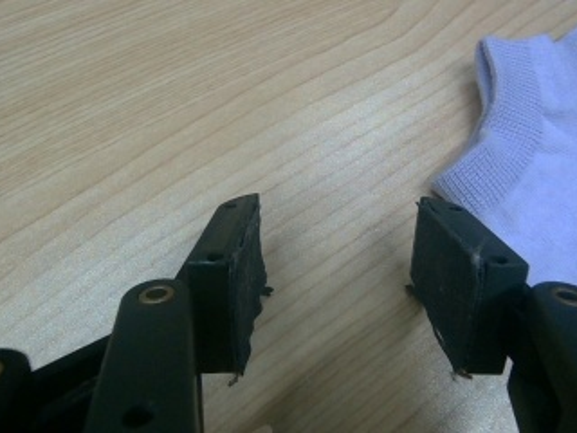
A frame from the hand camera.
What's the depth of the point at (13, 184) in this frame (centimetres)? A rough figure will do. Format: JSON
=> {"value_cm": 12}
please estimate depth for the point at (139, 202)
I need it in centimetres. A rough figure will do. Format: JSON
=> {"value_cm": 12}
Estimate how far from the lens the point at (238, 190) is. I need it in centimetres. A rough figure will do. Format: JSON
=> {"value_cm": 12}
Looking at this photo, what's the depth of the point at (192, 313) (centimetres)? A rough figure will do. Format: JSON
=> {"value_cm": 7}
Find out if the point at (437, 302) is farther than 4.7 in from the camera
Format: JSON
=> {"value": false}
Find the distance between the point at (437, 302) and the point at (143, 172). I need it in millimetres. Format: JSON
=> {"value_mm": 93}
